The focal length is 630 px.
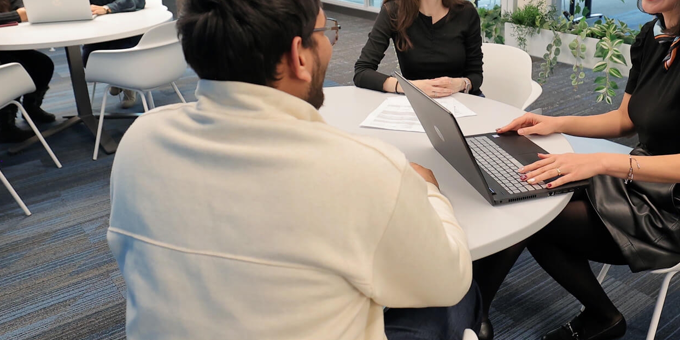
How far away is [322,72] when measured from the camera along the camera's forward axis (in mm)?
1047

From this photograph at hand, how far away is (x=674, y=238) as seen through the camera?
1670 mm

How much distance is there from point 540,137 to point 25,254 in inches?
89.7

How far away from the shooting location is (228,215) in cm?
86

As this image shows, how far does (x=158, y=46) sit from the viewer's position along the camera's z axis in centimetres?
347

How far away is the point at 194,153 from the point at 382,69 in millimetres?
4747

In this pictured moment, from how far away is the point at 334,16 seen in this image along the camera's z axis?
7.76 meters

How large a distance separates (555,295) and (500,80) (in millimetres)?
900

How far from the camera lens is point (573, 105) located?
4277 millimetres

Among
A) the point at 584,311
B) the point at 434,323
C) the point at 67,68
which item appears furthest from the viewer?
the point at 67,68

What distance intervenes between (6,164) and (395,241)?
361cm

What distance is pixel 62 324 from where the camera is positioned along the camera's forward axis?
2.31 metres

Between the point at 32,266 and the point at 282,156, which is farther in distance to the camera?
the point at 32,266

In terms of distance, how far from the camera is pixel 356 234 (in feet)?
2.87

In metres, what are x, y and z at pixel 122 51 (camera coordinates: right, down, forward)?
(-1.19, -0.64, 3.39)

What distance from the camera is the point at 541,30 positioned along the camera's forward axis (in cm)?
315

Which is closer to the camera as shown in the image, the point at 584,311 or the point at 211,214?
the point at 211,214

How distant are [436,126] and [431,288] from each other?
588 mm

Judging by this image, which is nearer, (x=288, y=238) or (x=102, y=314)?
(x=288, y=238)

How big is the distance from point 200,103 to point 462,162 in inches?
27.1

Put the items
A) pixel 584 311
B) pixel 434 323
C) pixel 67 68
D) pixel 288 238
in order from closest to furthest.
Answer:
pixel 288 238, pixel 434 323, pixel 584 311, pixel 67 68

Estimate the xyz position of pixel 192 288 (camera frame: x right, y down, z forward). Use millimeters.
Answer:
(-208, 167, 880)

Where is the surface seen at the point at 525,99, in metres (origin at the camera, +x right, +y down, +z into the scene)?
(0.72, -0.27, 2.46)
